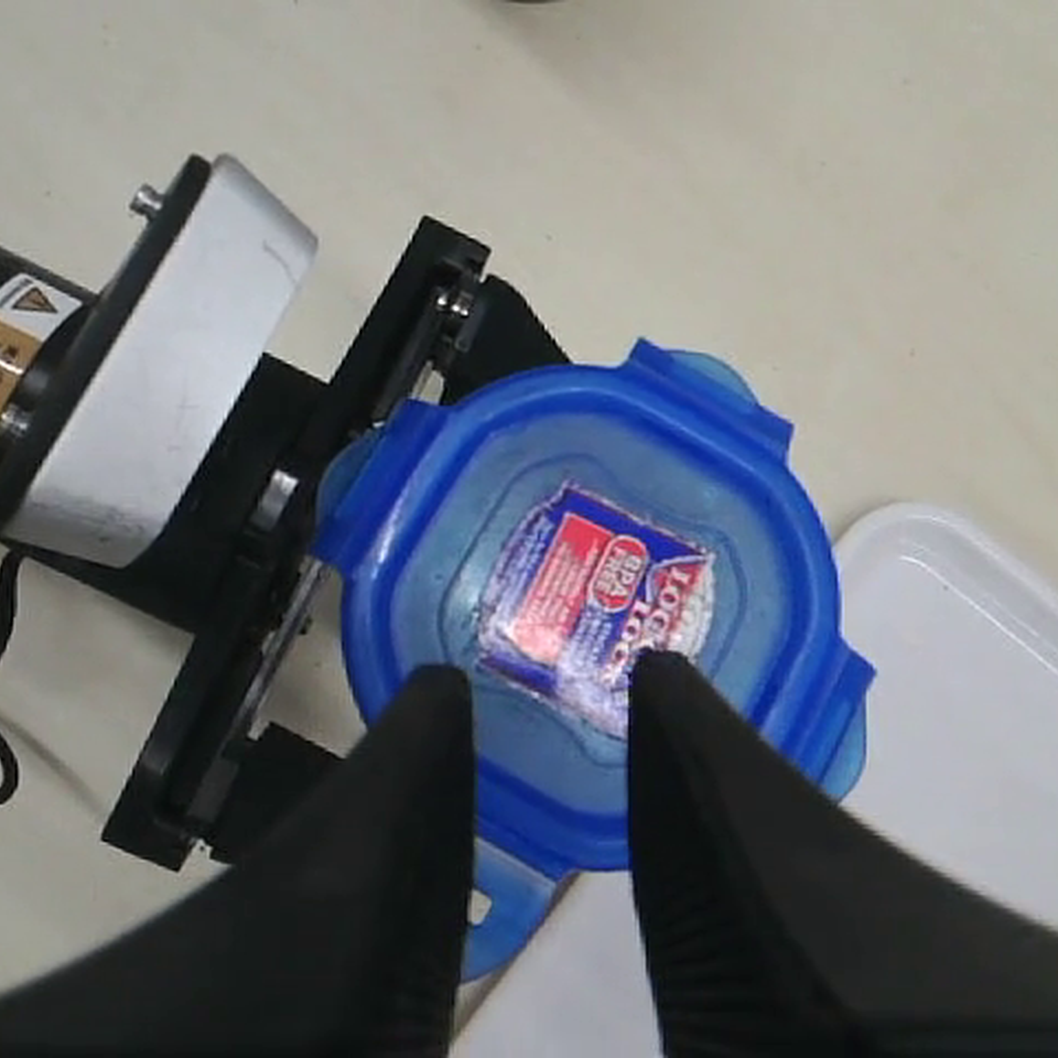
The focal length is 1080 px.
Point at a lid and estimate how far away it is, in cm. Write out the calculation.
Position in the image: (549, 527)
Edge pixels: (353, 688), (826, 533)
Span in pixels = sqrt((826 - 353)^2 + (688 - 533)^2) = 498 px
True span: about 8.6 cm
Distance = focal length * true span / span in pixels = 1080 * 8.6 / 498 = 18.7 cm
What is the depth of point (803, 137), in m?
0.407
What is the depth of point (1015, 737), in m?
0.368
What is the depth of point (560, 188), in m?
0.393
